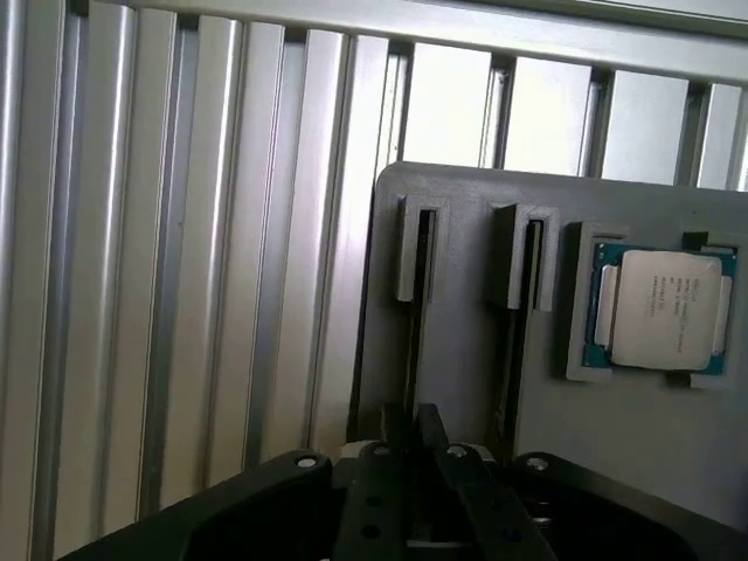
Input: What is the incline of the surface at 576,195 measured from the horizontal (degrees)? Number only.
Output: 5
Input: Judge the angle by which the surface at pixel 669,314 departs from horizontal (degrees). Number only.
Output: 1
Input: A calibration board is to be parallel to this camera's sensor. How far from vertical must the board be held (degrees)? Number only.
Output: 87
